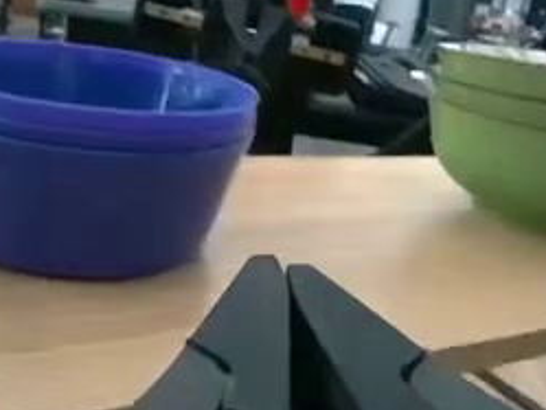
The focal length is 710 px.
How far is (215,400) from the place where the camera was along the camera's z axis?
64mm

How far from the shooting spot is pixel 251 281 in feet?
0.316

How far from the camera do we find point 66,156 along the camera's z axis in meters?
0.211

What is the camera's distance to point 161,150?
0.722ft

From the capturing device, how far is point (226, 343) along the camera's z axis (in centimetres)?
7.7

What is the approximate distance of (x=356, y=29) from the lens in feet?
2.191

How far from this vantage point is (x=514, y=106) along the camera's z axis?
0.361m
